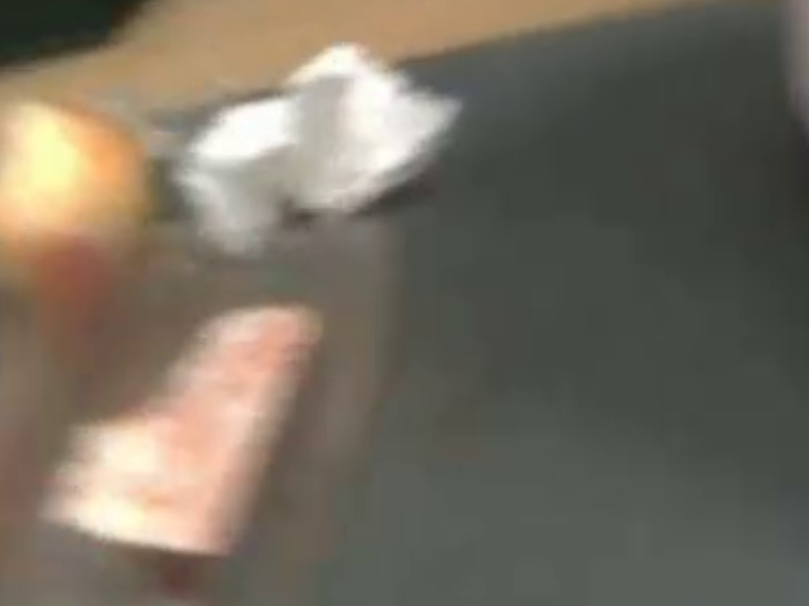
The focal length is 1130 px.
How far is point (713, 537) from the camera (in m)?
0.28
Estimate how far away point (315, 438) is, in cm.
35.6
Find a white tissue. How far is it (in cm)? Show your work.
Position in the image: (327, 144)
Edge pixels: (195, 216), (417, 88)
Apparent span = √((417 - 195)² + (216 - 88)²) = 256 px
Actual span ≈ 10.0 cm
Depth = focal length · actual span / apparent span = 1130 · 10.0 / 256 = 44.1 cm
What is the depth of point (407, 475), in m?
0.33
